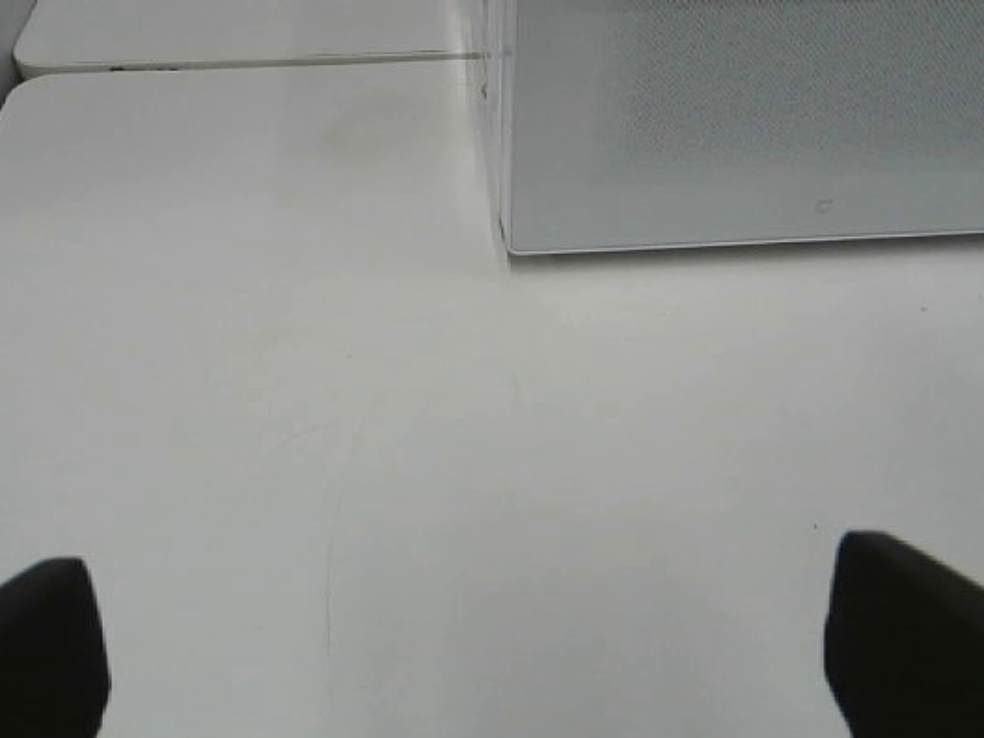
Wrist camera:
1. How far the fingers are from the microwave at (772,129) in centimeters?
42.4 cm
